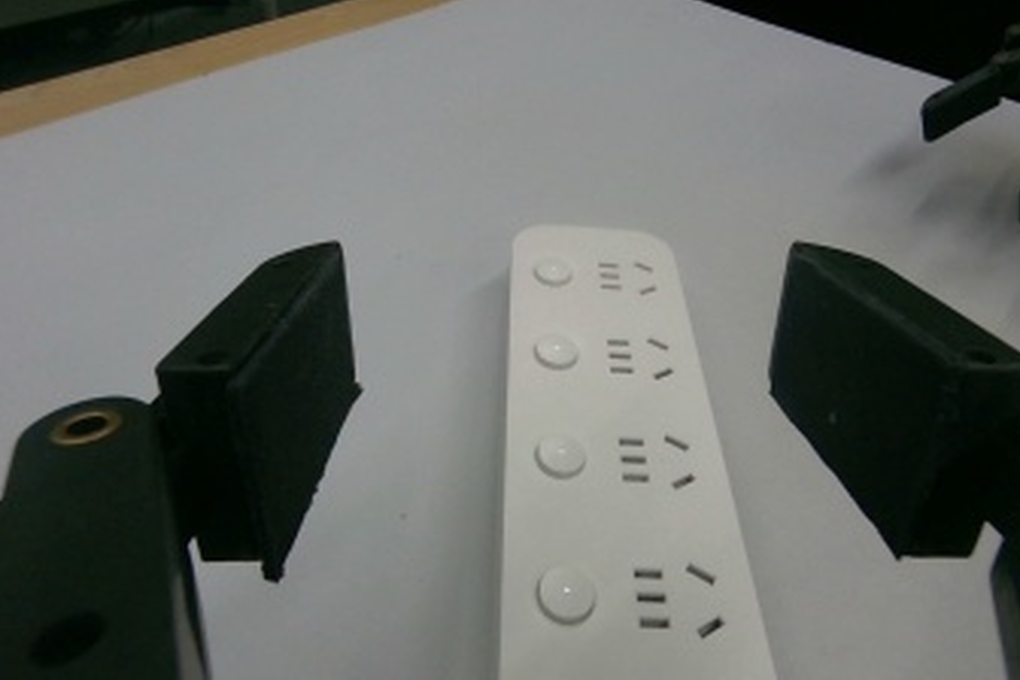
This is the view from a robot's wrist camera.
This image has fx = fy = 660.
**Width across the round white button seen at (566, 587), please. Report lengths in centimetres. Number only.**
1.4

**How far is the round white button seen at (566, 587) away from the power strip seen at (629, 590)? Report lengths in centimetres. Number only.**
1.7

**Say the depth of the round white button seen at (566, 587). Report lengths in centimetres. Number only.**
17.0

